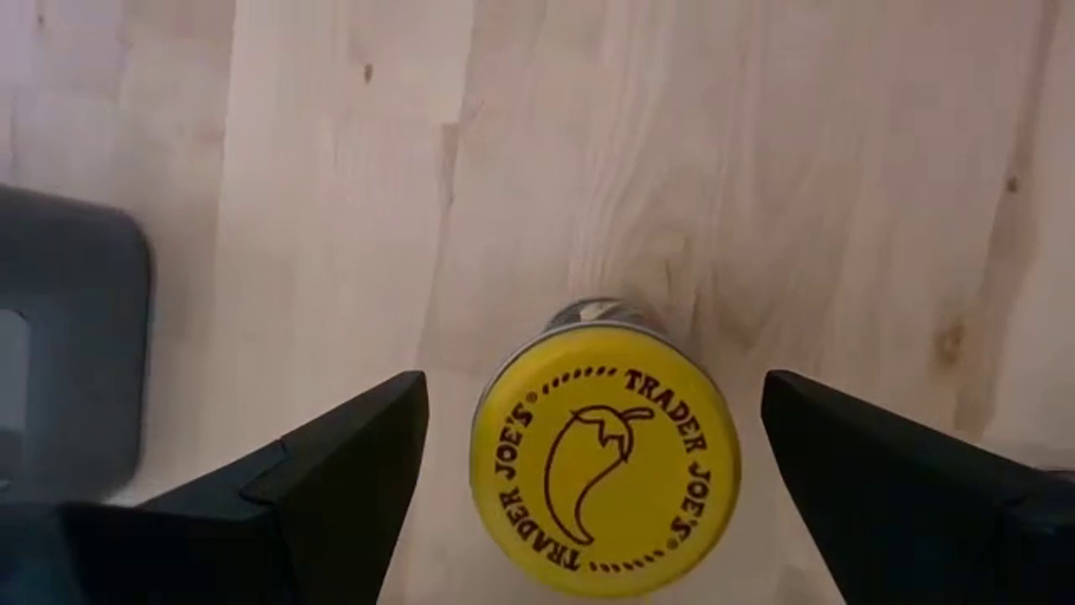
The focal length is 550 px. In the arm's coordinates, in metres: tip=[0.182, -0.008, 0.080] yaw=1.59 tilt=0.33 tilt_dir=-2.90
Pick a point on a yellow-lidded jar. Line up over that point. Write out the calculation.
Yellow-lidded jar: at (605, 479)
Going straight down, the gripper lands at: (592, 403)
Error right in the picture ≈ 0.002 m
Error up in the picture ≈ -0.008 m
Picture right, in the arm's axes = (cos(yaw), sin(yaw)) = (cos(1.59), sin(1.59)) = (-0.019, 1.000)
Picture up, in the arm's axes = (-sin(yaw), cos(yaw)) = (-1.000, -0.019)
Move = error right × picture right + error up × picture up = 0.002 × (-0.019, 1.000) + (-0.008) × (-1.000, -0.019) = (0.008, 0.002) m
New position = tip + move = (0.182, -0.008) + (0.008, 0.002) = (0.190, -0.006) m
Length of the move = √(0.008² + 0.002²) = 0.008 m
Already lined up (within 0.02 m)? 0.008 < 0.02, so yes
